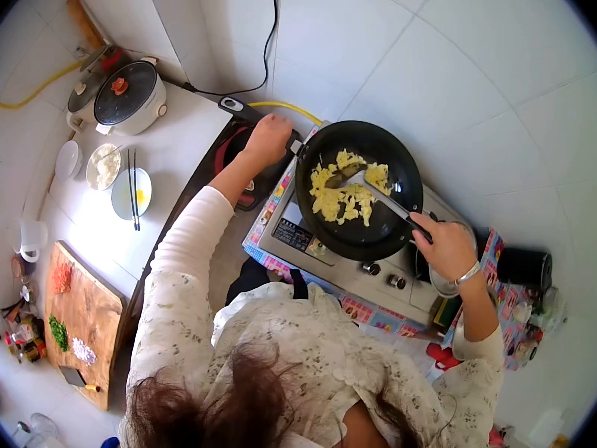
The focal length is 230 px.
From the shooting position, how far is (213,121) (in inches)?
24.21

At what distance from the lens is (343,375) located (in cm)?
17.9

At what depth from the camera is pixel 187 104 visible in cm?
59.5

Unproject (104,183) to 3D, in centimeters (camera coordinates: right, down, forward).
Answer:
(-56.2, -11.8, 48.4)

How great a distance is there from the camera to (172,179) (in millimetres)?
584

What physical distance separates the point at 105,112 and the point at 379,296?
1.011 metres

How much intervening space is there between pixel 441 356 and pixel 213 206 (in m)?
1.957

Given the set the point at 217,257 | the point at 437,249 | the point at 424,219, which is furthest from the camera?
the point at 217,257

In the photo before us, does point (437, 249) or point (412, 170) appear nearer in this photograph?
point (437, 249)

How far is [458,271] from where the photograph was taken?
0.858ft

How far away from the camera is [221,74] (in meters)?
0.721

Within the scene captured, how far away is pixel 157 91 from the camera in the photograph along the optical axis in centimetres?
49.8

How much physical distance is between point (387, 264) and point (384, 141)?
1.211ft

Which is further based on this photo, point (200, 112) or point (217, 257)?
point (217, 257)

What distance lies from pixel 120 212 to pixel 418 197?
0.786 meters

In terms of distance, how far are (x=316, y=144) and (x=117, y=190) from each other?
21.87 inches

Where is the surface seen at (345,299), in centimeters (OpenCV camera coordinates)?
(16.5, 26.2, 76.0)

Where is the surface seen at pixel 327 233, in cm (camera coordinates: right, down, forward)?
(6.5, 2.2, 51.6)

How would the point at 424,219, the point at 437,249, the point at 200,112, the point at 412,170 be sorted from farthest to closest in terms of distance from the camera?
the point at 200,112
the point at 412,170
the point at 424,219
the point at 437,249

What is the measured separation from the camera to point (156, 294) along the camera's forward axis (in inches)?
8.32

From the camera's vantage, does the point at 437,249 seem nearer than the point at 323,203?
Yes

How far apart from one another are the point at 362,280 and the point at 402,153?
383 mm

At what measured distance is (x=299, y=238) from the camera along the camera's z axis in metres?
0.627
